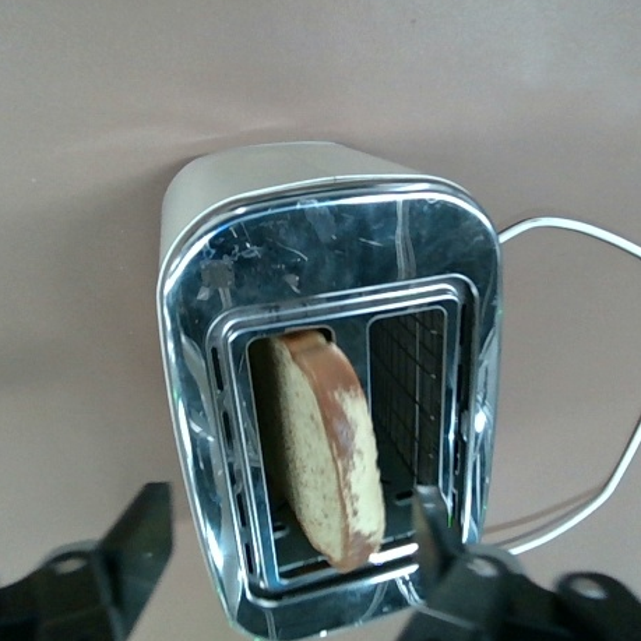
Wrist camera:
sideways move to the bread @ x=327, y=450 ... right 0.9 centimetres
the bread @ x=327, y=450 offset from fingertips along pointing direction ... 5.3 centimetres
